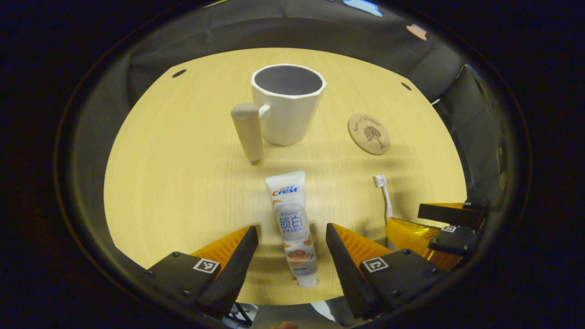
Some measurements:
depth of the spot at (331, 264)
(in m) 0.163
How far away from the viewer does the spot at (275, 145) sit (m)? 0.225
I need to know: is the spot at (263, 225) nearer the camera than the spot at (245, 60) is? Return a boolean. True
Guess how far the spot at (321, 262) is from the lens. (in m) 0.164
